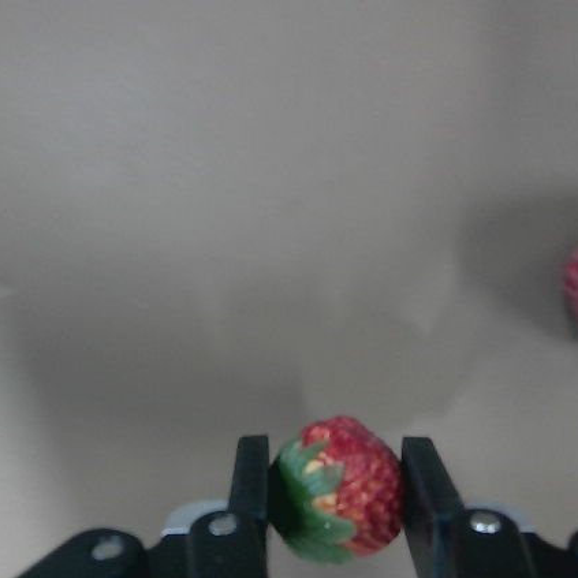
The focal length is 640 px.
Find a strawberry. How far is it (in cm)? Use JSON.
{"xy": [336, 477], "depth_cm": 13.4}
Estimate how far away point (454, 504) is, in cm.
12.2
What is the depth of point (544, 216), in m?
0.15
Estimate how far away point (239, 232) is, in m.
0.16
